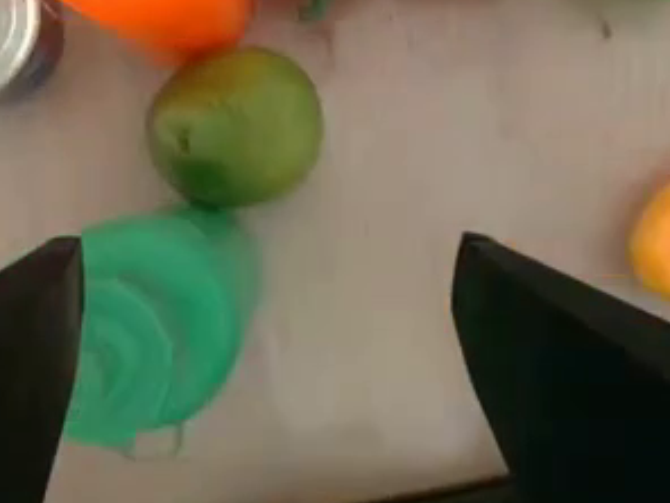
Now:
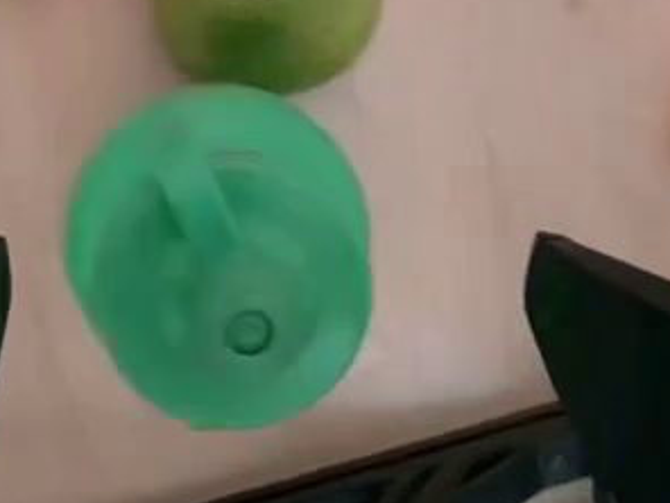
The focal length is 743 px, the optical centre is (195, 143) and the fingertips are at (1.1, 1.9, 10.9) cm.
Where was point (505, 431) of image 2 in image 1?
[446, 497]
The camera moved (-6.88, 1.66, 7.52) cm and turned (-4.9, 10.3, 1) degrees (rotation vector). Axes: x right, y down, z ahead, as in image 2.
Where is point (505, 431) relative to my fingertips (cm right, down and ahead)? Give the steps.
Same point in image 1: (446, 497)
Lens distortion: small
With the camera's turn undone = (446, 497) rotated by (4.9, -10.3, -1) degrees = (303, 406)
Disparity in x = 303 - 505 = -202 px
Pixels from centre = 303 - 195 = 108 px
Depth = (focal length × move right - pixels from centre × move ahead) / disparity = (743 × (-6.88) - 108 × 7.52) / (-202) = (-5111.84 - 812.16) / (-202) = -5924 / (-202) = 29.3 cm
Right of the camera ≈ 12.4 cm
Down from the camera ≈ 11.5 cm
Offset = (right, down, depth) - fingertips = (12.4, 11.5, 29.3) - (1.1, 1.9, 10.9) = (11.3, 9.6, 18.4) cm
If I closed now, would that point be between the fingertips? no
